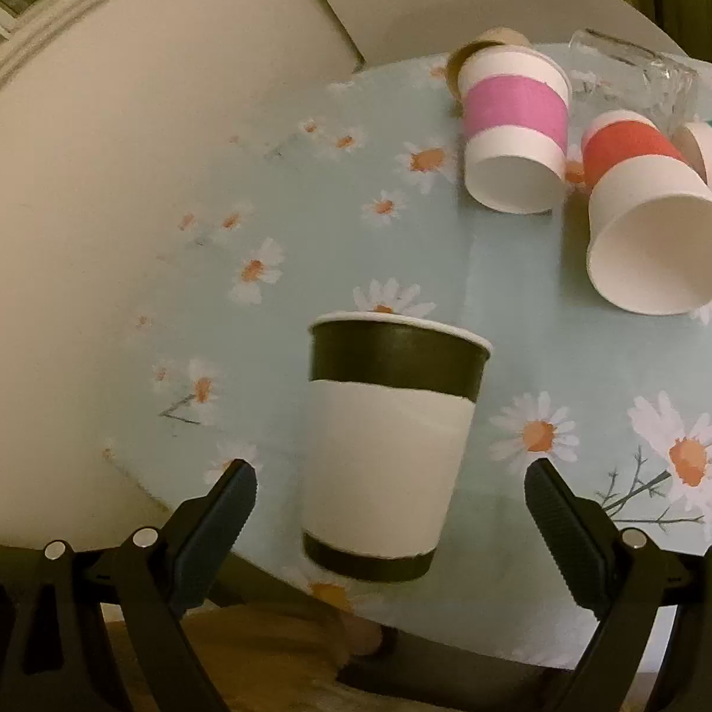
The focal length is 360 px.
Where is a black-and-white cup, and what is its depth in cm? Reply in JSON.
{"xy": [393, 382], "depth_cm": 11.2}
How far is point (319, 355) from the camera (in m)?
0.126
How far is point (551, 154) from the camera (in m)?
0.140
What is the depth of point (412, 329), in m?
0.111
